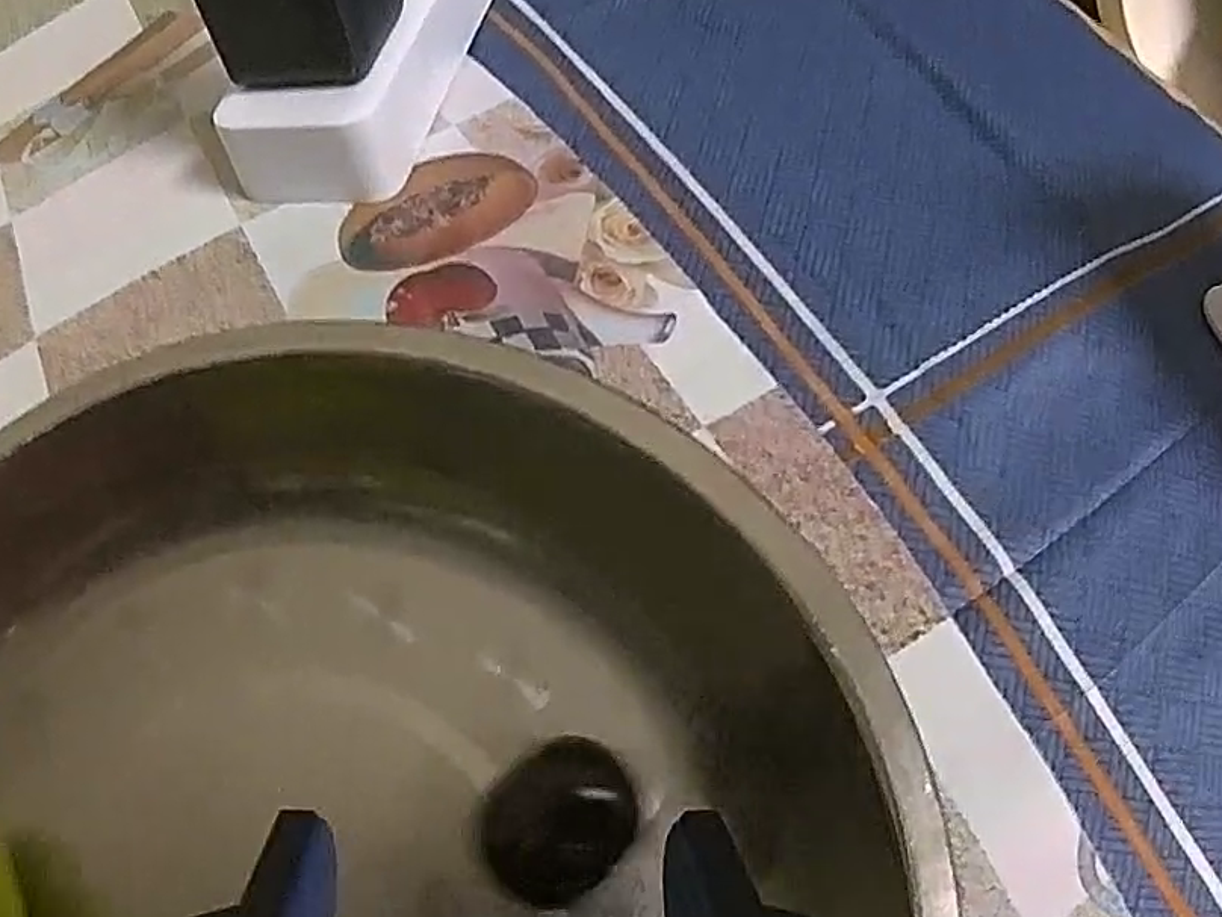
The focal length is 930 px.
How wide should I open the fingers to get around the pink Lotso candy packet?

I can't tell, because I don't see any pink Lotso candy packet.

